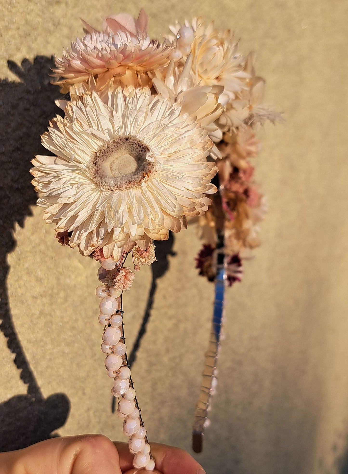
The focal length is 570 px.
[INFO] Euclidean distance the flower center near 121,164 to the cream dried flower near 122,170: 0.2 centimetres
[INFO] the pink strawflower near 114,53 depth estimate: 18.6 centimetres
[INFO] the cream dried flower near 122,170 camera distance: 18.7 centimetres
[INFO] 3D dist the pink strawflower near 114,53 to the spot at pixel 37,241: 10.1 centimetres
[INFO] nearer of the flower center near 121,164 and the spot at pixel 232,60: the flower center near 121,164
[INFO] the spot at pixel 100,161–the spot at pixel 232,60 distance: 7.4 centimetres
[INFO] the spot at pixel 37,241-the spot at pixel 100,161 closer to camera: the spot at pixel 100,161
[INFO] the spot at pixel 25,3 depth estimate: 23.6 centimetres
